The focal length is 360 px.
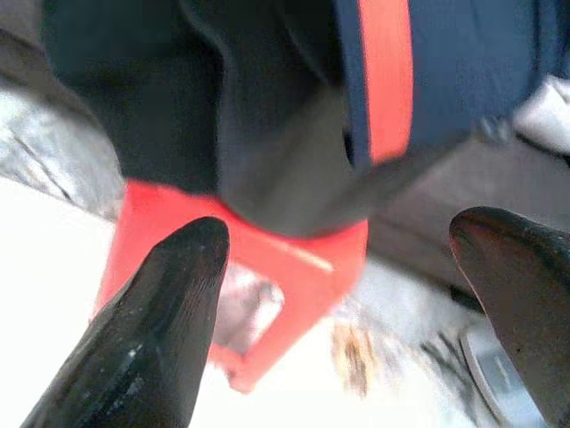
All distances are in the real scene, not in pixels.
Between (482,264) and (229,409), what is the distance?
2.291 ft

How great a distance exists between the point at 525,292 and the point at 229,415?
709 mm

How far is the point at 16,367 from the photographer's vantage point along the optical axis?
1.915 feet

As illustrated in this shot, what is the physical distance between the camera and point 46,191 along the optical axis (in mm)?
758

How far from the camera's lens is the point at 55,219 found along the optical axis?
731 millimetres

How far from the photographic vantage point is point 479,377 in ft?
2.951

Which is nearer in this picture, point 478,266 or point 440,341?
point 478,266

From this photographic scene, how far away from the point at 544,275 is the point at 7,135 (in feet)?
3.288

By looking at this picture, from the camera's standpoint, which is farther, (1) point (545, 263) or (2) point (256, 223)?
(2) point (256, 223)

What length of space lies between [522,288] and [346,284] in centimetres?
33.1

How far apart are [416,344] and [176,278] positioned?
0.980 meters

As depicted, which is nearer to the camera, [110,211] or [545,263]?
[545,263]

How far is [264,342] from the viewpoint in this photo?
1.793ft

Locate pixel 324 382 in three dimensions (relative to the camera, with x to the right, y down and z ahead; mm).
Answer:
(82, 367, 774)

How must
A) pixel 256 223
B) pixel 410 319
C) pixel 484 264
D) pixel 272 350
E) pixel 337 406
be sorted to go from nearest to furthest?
pixel 484 264
pixel 256 223
pixel 272 350
pixel 337 406
pixel 410 319

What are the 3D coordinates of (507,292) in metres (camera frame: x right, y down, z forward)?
(0.049, 0.018, 0.080)

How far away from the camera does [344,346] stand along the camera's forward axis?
0.837m

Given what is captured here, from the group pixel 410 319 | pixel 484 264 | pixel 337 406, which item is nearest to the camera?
pixel 484 264

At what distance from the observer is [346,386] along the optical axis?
789 millimetres

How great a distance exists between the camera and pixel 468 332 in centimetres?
95.7

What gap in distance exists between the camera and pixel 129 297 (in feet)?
0.204

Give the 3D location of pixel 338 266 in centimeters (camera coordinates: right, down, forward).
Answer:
(5.6, 5.8, 38.5)

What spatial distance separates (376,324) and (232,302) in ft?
1.222
